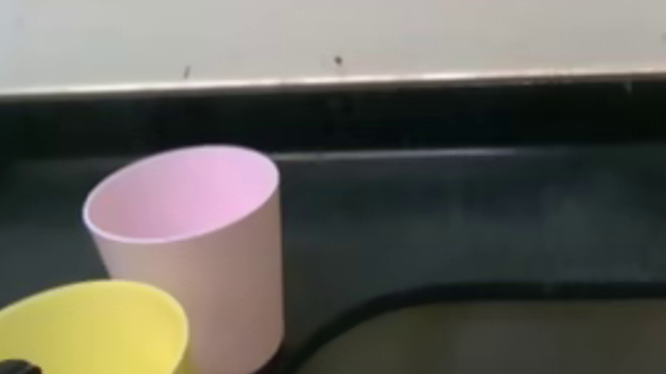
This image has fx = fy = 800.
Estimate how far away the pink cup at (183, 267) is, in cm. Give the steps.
Actual span ≈ 6.6 cm
Edges: (109, 269), (281, 265)
Span in pixels = √((281 − 109)² + (269 − 265)²) = 172 px
Distance from the camera = focal length × actual span ÷ span in pixels = 800 × 6.6 ÷ 172 = 30.7 cm
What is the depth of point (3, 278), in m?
0.413
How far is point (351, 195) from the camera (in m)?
0.468
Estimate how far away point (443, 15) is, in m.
0.484
